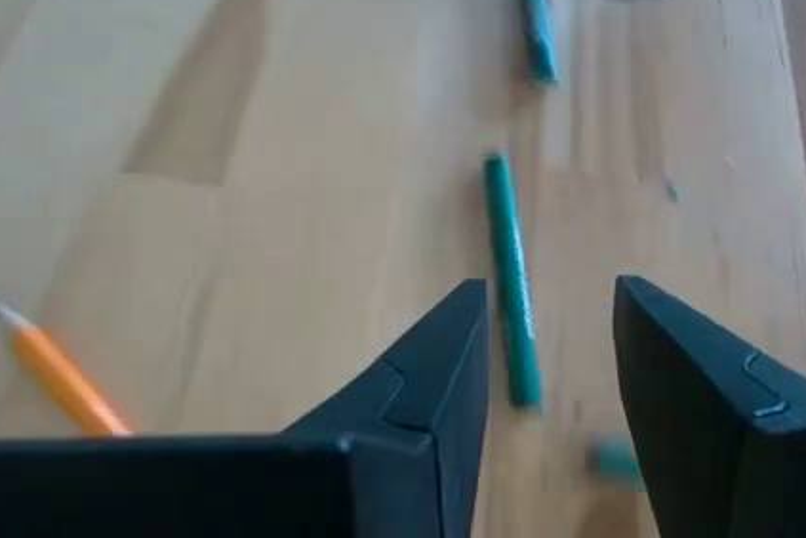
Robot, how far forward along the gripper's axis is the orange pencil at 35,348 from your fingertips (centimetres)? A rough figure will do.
4
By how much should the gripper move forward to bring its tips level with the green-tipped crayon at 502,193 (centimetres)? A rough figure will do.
7
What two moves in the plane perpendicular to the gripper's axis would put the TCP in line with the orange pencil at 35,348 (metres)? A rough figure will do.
left by 0.13, down by 0.03
